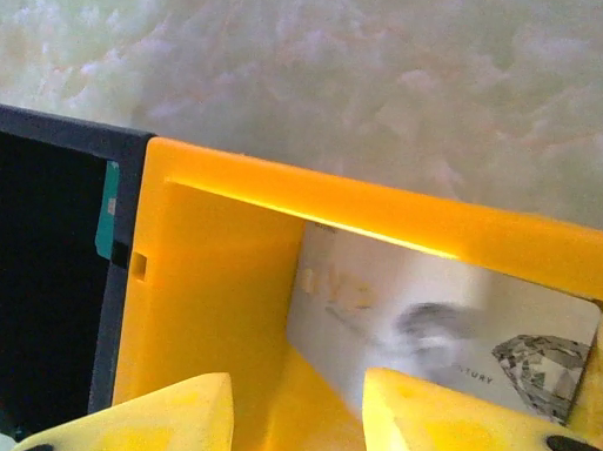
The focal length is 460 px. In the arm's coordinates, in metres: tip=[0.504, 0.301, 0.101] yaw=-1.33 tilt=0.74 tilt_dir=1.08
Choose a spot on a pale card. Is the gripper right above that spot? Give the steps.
Pale card: pixel (463, 330)
Spot straight below the gripper: (416, 328)
Gap right in the image ≈ 0.016 m
Gap up in the image ≈ 0.001 m
Image right, in the arm's axes = (cos(yaw), sin(yaw)) = (cos(-1.33), sin(-1.33)) = (0.238, -0.971)
Image up, in the arm's axes = (-sin(yaw), cos(yaw)) = (0.971, 0.238)
Move = gap right × image right + gap up × image up = 0.016 × (0.238, -0.971) + 0.001 × (0.971, 0.238) = (0.005, -0.015) m
New position = tip + move = (0.504, 0.301) + (0.005, -0.015) = (0.509, 0.286) m
Length of the move = √(0.005² + (-0.015)²) = 0.016 m
Lined up (within 0.02 m)? 0.016 < 0.02, so yes
